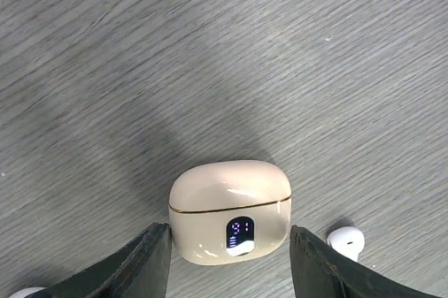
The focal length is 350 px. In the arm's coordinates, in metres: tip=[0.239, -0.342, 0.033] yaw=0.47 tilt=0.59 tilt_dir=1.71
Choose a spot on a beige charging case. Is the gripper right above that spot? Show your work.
Beige charging case: at (230, 207)
Going straight down, the gripper lands at: (230, 231)
Error right in the image ≈ -0.001 m
Error up in the image ≈ 0.014 m
Image right, in the arm's axes = (cos(yaw), sin(yaw)) = (cos(0.47), sin(0.47)) = (0.892, 0.453)
Image up, in the arm's axes = (-sin(yaw), cos(yaw)) = (-0.453, 0.892)
Move = error right · image right + error up · image up = -0.001 · (0.892, 0.453) + 0.014 · (-0.453, 0.892) = (-0.007, 0.012) m
New position = tip + move = (0.239, -0.342) + (-0.007, 0.012) = (0.232, -0.330) m
Length of the move = √((-0.007)² + 0.012²) = 0.014 m
Lined up (within 0.02 m)? 0.014 < 0.02, so yes
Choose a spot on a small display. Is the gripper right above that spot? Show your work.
Small display: at (240, 229)
Going straight down, the gripper lands at: (230, 231)
Error right in the image ≈ 0.003 m
Error up in the image ≈ 0.004 m
Image right, in the arm's axes = (cos(yaw), sin(yaw)) = (cos(0.47), sin(0.47)) = (0.892, 0.453)
Image up, in the arm's axes = (-sin(yaw), cos(yaw)) = (-0.453, 0.892)
Move = error right · image right + error up · image up = 0.003 · (0.892, 0.453) + 0.004 · (-0.453, 0.892) = (0.001, 0.005) m
New position = tip + move = (0.239, -0.342) + (0.001, 0.005) = (0.240, -0.337) m
Length of the move = √(0.001² + 0.005²) = 0.005 m
Lined up (within 0.02 m)? 0.005 < 0.02, so yes
